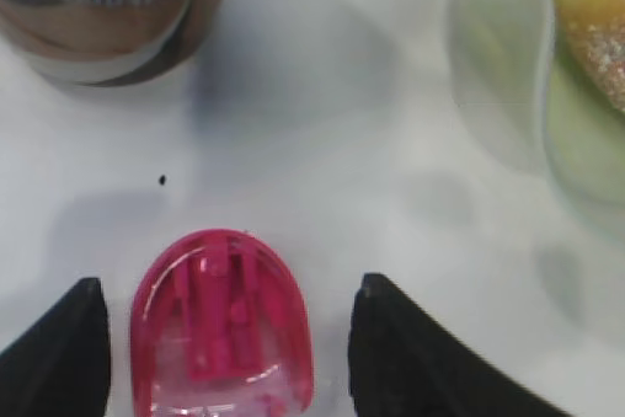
Q: Tell me how to nudge the arm so it's aiming right at the pink sharpener near (220,335).
A: Shift 0.1 inches to the left and 0.4 inches down.
